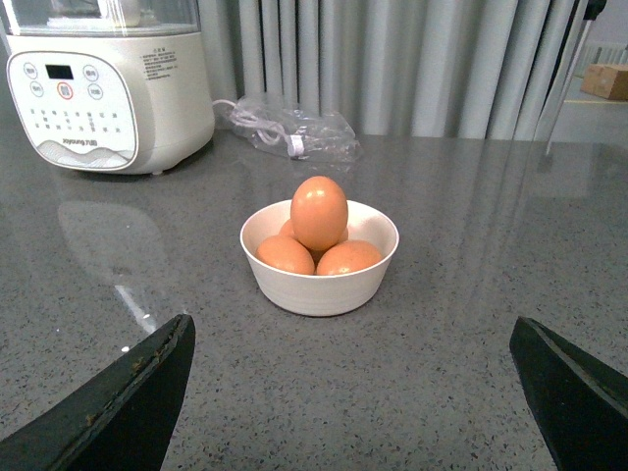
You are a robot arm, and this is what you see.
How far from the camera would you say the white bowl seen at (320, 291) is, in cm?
25.9 centimeters
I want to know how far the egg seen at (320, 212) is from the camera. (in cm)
27.9 centimeters
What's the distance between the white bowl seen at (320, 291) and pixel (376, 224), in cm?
9.6 centimeters
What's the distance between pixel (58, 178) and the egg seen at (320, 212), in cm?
41.9 centimeters
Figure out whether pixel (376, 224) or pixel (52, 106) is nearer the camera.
Pixel (376, 224)
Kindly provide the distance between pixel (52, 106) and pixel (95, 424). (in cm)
50.2 centimeters
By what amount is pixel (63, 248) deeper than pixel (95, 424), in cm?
30.1 centimeters
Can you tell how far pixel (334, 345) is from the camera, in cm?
26.1 centimeters
